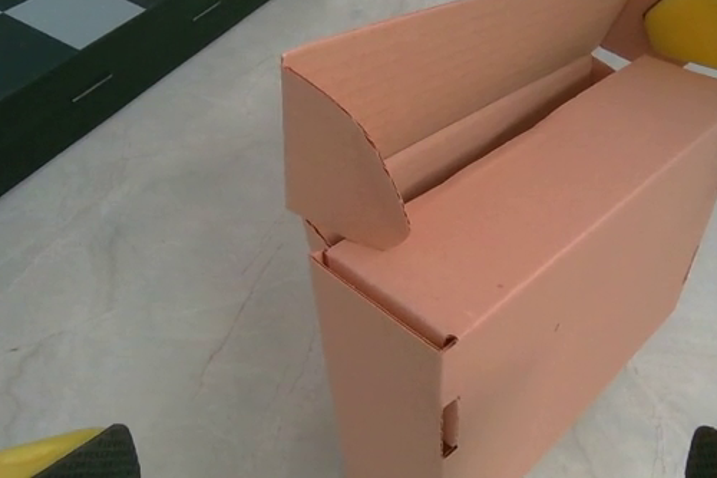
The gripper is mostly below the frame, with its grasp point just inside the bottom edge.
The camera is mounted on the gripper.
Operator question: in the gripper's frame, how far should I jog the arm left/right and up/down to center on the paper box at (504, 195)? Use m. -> right 0.021 m / up 0.027 m
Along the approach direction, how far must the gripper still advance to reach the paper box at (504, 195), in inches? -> 2.0 in
